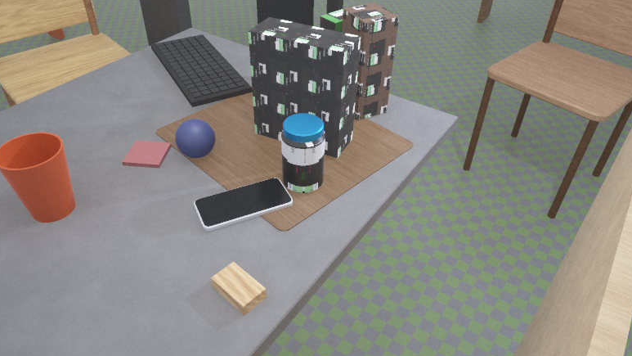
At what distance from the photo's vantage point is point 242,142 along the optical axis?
34.52 inches

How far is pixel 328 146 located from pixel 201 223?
258mm

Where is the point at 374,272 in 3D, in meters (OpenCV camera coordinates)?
(0.194, 0.317, 1.630)

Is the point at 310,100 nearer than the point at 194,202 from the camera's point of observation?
No

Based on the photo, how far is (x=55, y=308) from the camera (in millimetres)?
600

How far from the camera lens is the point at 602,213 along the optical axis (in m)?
0.644

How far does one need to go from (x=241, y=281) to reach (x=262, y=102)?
35.1 centimetres

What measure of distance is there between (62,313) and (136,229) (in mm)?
154

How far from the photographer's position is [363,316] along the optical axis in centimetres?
149.7

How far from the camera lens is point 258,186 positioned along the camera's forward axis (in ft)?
2.534

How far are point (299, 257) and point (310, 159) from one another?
14.8cm

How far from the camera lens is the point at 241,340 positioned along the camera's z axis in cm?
57.2

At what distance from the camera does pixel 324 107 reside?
79.5 cm

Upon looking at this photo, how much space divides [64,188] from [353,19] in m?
0.539

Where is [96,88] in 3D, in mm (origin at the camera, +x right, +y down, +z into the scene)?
(-463, -188, 1019)

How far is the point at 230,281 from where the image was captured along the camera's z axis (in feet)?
2.018

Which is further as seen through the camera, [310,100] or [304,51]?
[310,100]

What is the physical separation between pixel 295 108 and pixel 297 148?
13.3 centimetres

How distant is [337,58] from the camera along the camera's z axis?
73.2cm

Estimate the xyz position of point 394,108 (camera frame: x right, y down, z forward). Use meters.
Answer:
(0.158, -0.140, 0.983)
